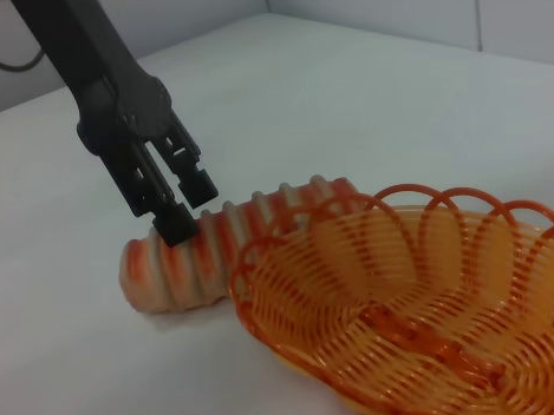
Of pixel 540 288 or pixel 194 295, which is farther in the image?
pixel 194 295

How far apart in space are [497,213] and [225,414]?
16.4 centimetres

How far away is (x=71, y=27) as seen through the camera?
1.173ft

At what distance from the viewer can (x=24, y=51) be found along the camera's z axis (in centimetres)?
90.6

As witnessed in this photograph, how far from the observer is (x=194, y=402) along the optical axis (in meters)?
0.353

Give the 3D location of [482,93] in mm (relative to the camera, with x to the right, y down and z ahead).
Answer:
(172, -95, 598)

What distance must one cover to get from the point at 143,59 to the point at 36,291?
534 millimetres

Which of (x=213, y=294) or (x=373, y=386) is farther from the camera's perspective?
(x=213, y=294)

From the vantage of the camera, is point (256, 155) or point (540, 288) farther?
point (256, 155)

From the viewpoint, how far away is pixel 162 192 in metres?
0.382

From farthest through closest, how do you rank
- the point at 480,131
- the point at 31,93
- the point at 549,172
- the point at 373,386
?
the point at 31,93 > the point at 480,131 > the point at 549,172 > the point at 373,386

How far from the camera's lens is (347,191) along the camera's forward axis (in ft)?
1.378

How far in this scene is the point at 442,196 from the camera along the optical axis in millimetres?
368

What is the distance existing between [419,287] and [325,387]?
0.074 meters

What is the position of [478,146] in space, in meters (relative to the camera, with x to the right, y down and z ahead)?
(0.146, -0.044, 0.517)

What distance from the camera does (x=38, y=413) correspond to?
0.375 m

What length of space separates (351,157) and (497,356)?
0.853ft

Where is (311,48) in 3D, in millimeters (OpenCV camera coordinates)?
(39, -183, 823)

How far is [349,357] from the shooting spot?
335 millimetres

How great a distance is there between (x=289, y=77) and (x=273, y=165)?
0.687ft

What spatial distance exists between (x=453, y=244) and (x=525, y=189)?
0.378 feet

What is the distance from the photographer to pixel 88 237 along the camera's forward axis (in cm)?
53.8

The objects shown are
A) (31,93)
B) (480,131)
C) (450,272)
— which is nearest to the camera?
(450,272)
